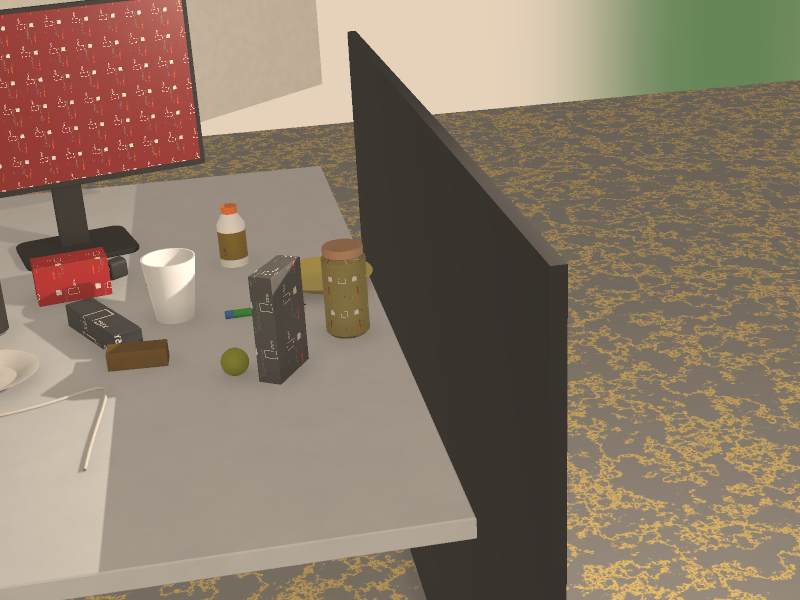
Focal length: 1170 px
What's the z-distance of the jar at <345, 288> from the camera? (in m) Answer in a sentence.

The photo places the jar at <345, 288> at a depth of 1.83 meters.

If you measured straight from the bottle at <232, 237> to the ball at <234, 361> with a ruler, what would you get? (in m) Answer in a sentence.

The ball at <234, 361> lies at a distance from the bottle at <232, 237> of about 0.49 meters.

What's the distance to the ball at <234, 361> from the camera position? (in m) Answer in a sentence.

The ball at <234, 361> appears at a camera distance of 1.74 meters.

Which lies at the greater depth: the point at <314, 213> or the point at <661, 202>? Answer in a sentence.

In terms of distance to the camera, between the point at <314, 213> and the point at <661, 202> the larger belongs to the point at <661, 202>.

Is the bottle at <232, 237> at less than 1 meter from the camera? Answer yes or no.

no

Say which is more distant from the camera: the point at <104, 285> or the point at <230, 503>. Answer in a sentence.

Of the point at <104, 285> and the point at <230, 503>, the one sitting further away is the point at <104, 285>.

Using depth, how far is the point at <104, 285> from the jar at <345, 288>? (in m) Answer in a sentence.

The Euclidean distance from the point at <104, 285> to the jar at <345, 288> measures 0.52 meters.

